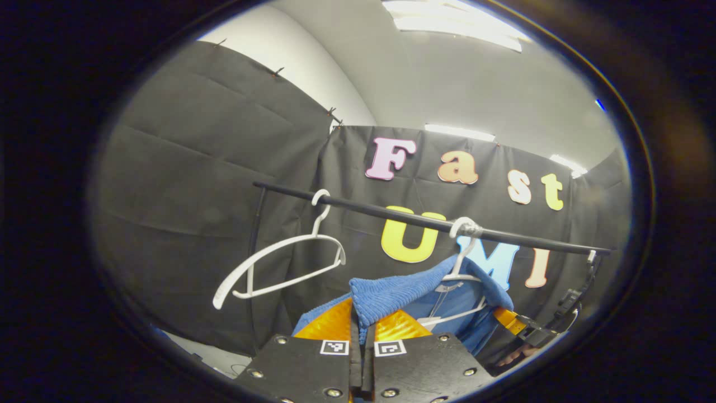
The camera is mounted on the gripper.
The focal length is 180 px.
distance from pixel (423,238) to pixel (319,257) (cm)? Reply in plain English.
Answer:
It comes to 58.9 cm.
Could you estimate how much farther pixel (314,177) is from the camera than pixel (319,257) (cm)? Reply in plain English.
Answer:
Estimated 16.3 cm.
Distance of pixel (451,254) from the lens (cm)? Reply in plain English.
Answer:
About 78.2 cm from the camera.
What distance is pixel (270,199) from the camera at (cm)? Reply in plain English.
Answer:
Roughly 90.0 cm.
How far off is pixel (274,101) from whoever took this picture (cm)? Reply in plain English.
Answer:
Close to 81.2 cm.
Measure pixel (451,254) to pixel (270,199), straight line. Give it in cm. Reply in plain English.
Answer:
approx 101.4 cm
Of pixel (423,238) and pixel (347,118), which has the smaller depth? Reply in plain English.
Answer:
Pretty sure it's pixel (423,238).
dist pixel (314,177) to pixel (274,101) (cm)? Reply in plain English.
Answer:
Straight line: 63.0 cm.
